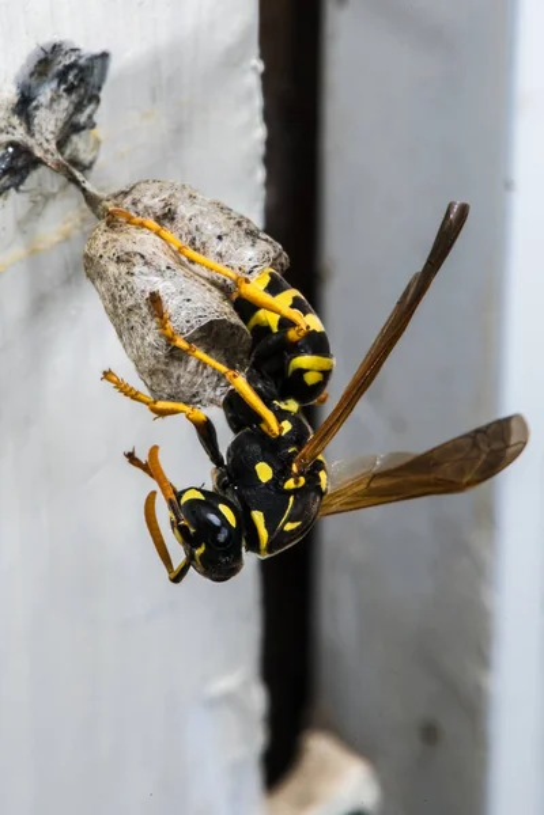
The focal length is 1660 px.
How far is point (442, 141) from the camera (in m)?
0.084
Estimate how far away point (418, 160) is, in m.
0.086
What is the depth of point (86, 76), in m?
0.066
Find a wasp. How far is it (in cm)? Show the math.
Pixel: (279, 427)
Endpoints: (144, 508), (467, 215)
Span in the image = sqrt((467 - 144)**2 + (508 - 215)**2) = 436 px
True span ~ 1.8 cm
Distance from the camera = focal length * true span / span in the image = 1660 * 1.8 / 436 = 6.9 cm
